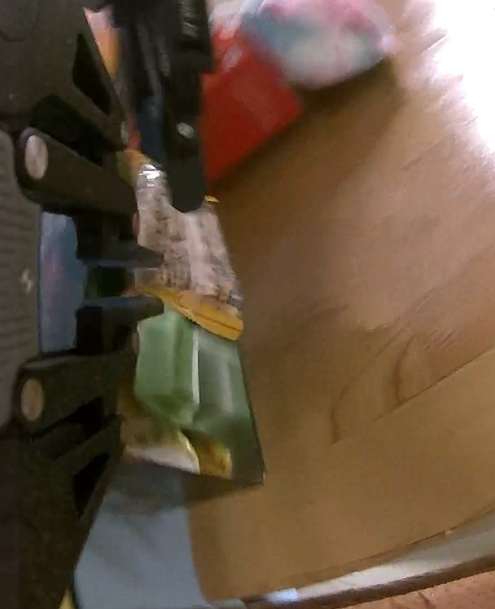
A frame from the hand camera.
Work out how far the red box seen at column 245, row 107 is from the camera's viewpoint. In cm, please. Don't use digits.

forty centimetres

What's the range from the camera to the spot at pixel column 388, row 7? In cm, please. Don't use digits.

forty-four centimetres

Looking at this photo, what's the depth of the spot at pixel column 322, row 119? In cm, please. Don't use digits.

forty-two centimetres

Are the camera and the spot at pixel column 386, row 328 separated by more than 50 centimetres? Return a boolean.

false

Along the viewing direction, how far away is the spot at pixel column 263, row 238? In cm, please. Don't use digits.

forty centimetres

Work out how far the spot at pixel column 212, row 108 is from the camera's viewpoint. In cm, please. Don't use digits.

thirty-nine centimetres

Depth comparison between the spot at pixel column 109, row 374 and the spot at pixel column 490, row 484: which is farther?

the spot at pixel column 490, row 484

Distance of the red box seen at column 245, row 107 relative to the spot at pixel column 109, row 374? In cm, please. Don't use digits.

thirty-eight centimetres

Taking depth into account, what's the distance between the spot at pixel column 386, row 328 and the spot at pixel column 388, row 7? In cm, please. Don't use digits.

forty-seven centimetres

